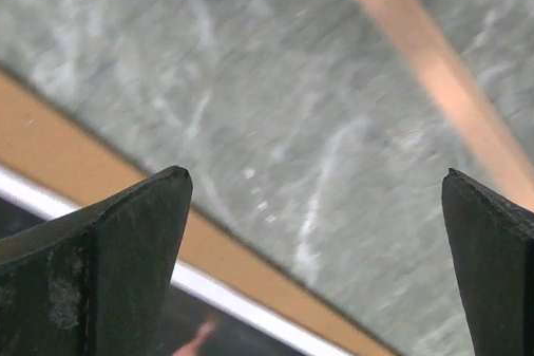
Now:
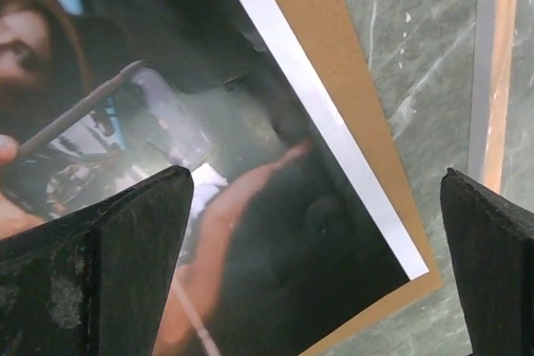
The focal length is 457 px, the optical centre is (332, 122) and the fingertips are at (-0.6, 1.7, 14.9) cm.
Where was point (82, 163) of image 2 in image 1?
out of view
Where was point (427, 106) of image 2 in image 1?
[331, 245]
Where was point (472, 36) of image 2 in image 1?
[343, 155]
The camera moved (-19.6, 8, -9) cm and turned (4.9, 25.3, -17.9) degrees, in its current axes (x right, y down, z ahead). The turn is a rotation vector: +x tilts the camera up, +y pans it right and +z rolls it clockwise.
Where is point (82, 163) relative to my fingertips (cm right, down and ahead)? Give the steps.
Match in image 1: out of view, so can't triangulate
Depth ~ 25.5 cm
Right of the camera = (x - centre x) * depth / focal length = (82 - 332) * 25.5 / 457 = -13.9 cm
Down from the camera = (y - centre y) * depth / focal length = (163 - 122) * 25.5 / 457 = 2.3 cm
Offset = (right, down, depth) - fingertips = (-13.9, 2.3, 25.5) - (-0.6, 1.7, 14.9) = (-13.3, 0.6, 10.6) cm
Between the fingers? no
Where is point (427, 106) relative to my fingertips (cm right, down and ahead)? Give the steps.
Match in image 1: (331, 245)
Lens distortion: small
Without the rotation = (331, 245) rotated by (-4.9, -25.3, 17.9) degrees = (61, 265)
Parallax in x = 61 - 427 = -366 px
Pixels from centre = 61 - 332 = -271 px
Depth = (focal length * move right - pixels from centre * move ahead) / parallax = (457 * (-19.6) - (-271) * (-9)) / (-366) = (-8957.2 - 2439) / (-366) = -11396.2 / (-366) = 31.1 cm
Right of the camera = (x - centre x) * depth / focal length = (427 - 332) * 31.1 / 457 = 6.5 cm
Down from the camera = (y - centre y) * depth / focal length = (106 - 122) * 31.1 / 457 = -1.1 cm
Offset = (right, down, depth) - fingertips = (6.5, -1.1, 31.1) - (-0.6, 1.7, 14.9) = (7.1, -2.8, 16.2) cm
Between the fingers? no
